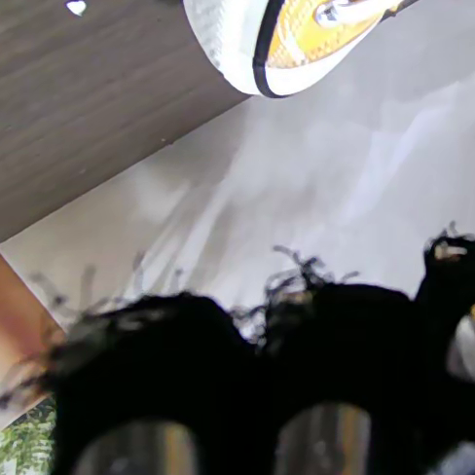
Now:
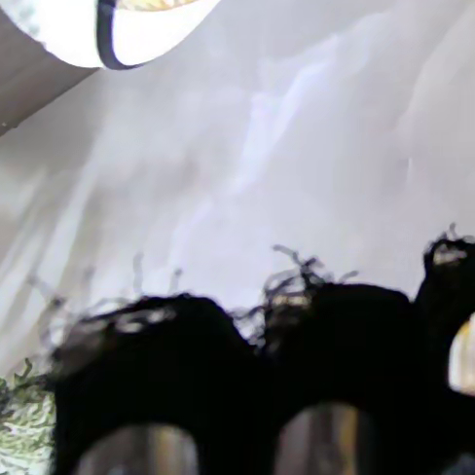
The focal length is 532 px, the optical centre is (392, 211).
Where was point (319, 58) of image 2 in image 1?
[438, 103]
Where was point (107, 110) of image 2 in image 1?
[245, 136]
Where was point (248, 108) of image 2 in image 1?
[367, 144]
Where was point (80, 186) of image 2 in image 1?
[214, 200]
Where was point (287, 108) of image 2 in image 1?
[403, 147]
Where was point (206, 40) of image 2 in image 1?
[338, 80]
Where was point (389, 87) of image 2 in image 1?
out of view
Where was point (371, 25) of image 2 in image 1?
out of view
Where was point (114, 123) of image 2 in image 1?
[250, 147]
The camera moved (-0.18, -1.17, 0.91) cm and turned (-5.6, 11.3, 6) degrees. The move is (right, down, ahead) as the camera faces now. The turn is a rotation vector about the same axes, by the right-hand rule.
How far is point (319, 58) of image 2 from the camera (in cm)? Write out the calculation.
Same point in image 1: (438, 103)
Lens distortion: small
With the camera's turn undone = (438, 103) rotated by (5.6, -11.3, -6) degrees = (318, 48)
Shift in y = 48 − 58 = -10 px
Pixels from centre = 48 − 211 = -163 px
Depth = (focal length × move down − pixels from centre × move ahead) / shift = (532 × (-1.17) − (-163) × 0.91) / (-10) = (-622.44 − (-148.33)) / (-10) = -474.11 / (-10) = 47.4 cm
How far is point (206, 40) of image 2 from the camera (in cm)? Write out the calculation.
Same point in image 1: (338, 80)
Lens distortion: small
With the camera's turn undone = (338, 80) rotated by (5.6, -11.3, -6) degrees = (208, 29)
Shift in y = 29 − 40 = -11 px
Pixels from centre = 29 − 211 = -182 px
Depth = (focal length × move down − pixels from centre × move ahead) / shift = (532 × (-1.17) − (-182) × 0.91) / (-11) = (-622.44 − (-165.62)) / (-11) = -456.82 / (-11) = 41.5 cm
